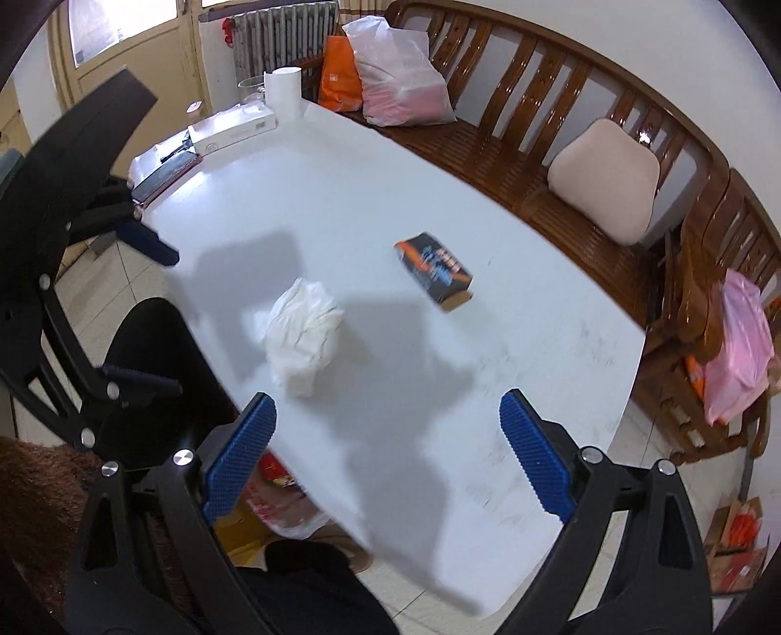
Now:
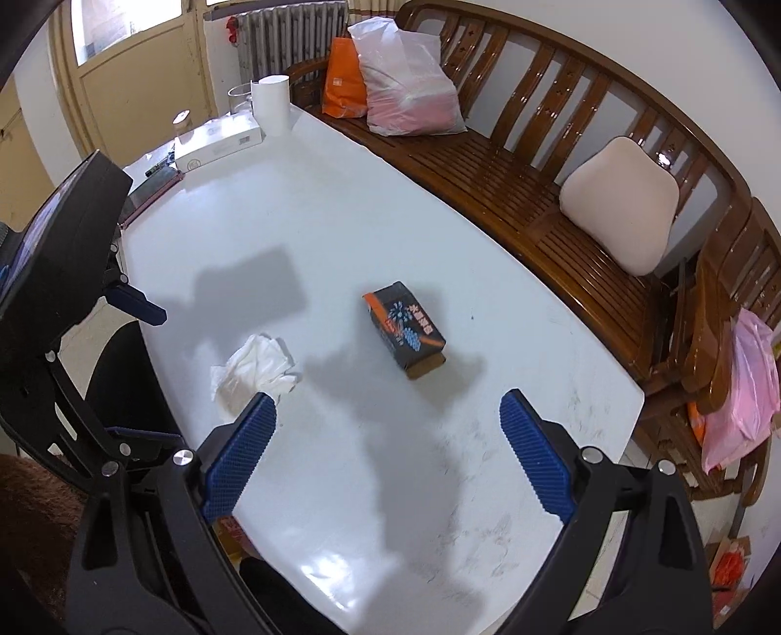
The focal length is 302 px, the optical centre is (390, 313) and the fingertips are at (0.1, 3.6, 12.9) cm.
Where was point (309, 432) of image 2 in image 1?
[356, 363]
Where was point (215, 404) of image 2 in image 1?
[264, 343]
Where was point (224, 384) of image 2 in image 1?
[274, 322]
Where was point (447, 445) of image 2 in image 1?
[483, 367]
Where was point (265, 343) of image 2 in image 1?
[310, 286]
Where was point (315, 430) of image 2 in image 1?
[362, 360]
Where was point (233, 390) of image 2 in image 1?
[284, 326]
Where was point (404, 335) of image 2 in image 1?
[436, 273]
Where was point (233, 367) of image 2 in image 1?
[282, 307]
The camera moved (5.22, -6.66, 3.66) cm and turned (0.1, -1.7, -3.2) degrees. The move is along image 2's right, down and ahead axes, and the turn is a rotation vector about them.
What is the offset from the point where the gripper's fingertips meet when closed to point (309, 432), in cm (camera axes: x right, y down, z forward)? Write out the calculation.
In image 1: (356, 363)
Lens distortion: too large to triangulate
Estimated depth ~ 27.5 cm
Right of the camera ~ -8.0 cm
Down from the camera ~ 11.8 cm
From the fingertips = (right, down, depth) - fingertips = (-8.0, 11.8, 27.5) - (0.1, 3.6, 12.9) = (-8.1, 8.2, 14.6) cm
Is that point where the fingertips would close? no
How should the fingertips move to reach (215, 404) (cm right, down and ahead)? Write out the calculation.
In image 1: (264, 343)
Lens distortion: too large to triangulate
Estimated depth ~ 27.4 cm
Right of the camera ~ -18.9 cm
Down from the camera ~ 9.8 cm
From the fingertips = (right, down, depth) - fingertips = (-18.9, 9.8, 27.4) - (0.1, 3.6, 12.9) = (-19.0, 6.2, 14.5) cm
Is that point where the fingertips would close? no
